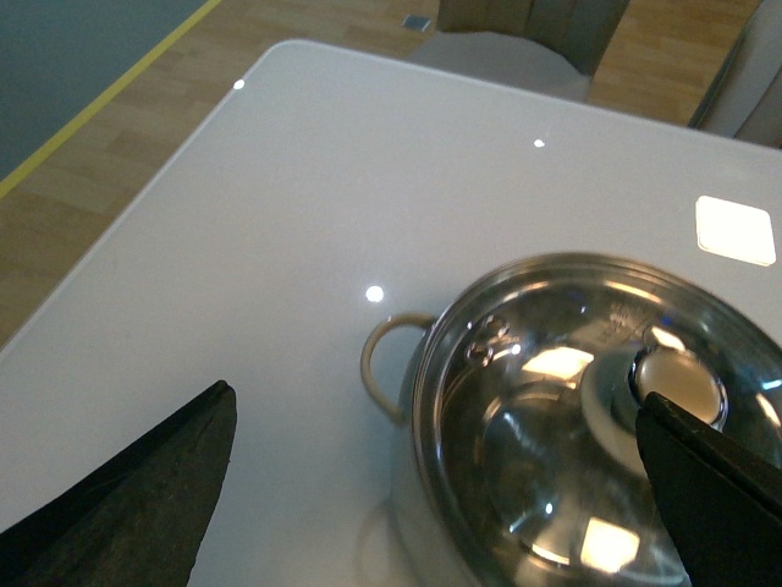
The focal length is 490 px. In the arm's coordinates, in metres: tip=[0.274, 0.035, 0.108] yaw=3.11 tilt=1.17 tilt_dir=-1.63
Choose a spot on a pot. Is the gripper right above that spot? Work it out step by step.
Pot: at (420, 491)
Spot straight below the gripper: (369, 586)
Gap right in the image ≈ 0.020 m
Gap up in the image ≈ 0.030 m
Image right, in the arm's axes = (cos(yaw), sin(yaw)) = (cos(3.11), sin(3.11)) = (-1.000, 0.032)
Image up, in the arm's axes = (-sin(yaw), cos(yaw)) = (-0.032, -1.000)
Move = gap right × image right + gap up × image up = 0.020 × (-1.000, 0.032) + 0.030 × (-0.032, -1.000) = (-0.021, -0.029) m
Target = tip + move = (0.274, 0.035) + (-0.021, -0.029) = (0.253, 0.006) m
Length of the move = √((-0.021)² + (-0.029)²) = 0.036 m
Lined up (within 0.02 m)? 0.036 ≥ 0.02, so no
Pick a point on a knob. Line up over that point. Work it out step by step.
Knob: at (678, 385)
Spot straight below the gripper: (369, 586)
Gap right in the image ≈ 0.128 m
Gap up in the image ≈ 0.056 m
Image right, in the arm's axes = (cos(yaw), sin(yaw)) = (cos(3.11), sin(3.11)) = (-1.000, 0.032)
Image up, in the arm's axes = (-sin(yaw), cos(yaw)) = (-0.032, -1.000)
Move = gap right × image right + gap up × image up = 0.128 × (-1.000, 0.032) + 0.056 × (-0.032, -1.000) = (-0.130, -0.052) m
Target = tip + move = (0.274, 0.035) + (-0.130, -0.052) = (0.144, -0.017) m
Length of the move = √((-0.130)² + (-0.052)²) = 0.140 m
Lined up already (within 0.02 m)? 0.140 ≥ 0.02, so no
